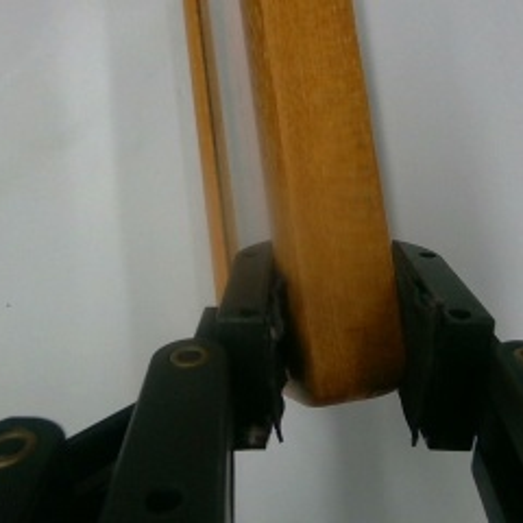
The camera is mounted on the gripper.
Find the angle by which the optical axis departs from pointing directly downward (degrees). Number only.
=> 7
